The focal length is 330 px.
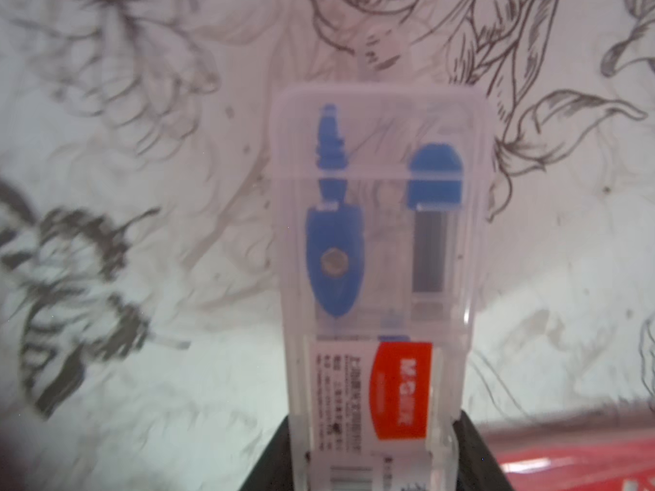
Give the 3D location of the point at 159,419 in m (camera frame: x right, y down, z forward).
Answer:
(-0.063, 0.063, 0.136)

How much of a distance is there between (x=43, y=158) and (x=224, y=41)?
0.220ft

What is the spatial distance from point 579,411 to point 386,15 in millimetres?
147

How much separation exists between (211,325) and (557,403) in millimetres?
132

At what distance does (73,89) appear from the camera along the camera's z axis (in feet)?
0.353

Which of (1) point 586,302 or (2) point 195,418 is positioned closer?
(1) point 586,302

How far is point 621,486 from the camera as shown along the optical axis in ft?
0.372

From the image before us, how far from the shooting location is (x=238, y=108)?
102 mm

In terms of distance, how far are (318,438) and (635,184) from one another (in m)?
0.117

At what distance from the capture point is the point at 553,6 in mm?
83

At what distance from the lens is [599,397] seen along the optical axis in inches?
4.39

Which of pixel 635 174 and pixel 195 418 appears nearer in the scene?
pixel 635 174

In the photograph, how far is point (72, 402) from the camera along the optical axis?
13.9 centimetres

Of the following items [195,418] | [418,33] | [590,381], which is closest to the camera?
[418,33]

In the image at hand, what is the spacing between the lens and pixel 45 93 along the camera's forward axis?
10.9cm

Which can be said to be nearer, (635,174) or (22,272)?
(635,174)

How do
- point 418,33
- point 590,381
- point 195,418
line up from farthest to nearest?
point 195,418
point 590,381
point 418,33

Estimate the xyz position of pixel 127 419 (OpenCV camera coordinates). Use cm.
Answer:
(-7.5, 6.3, 13.8)

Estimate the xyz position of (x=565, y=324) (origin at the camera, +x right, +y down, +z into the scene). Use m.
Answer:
(0.085, 0.026, 0.106)

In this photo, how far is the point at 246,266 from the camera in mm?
115

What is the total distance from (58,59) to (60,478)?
14.9 centimetres

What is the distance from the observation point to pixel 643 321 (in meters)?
0.102

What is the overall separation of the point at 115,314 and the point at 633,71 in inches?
7.18
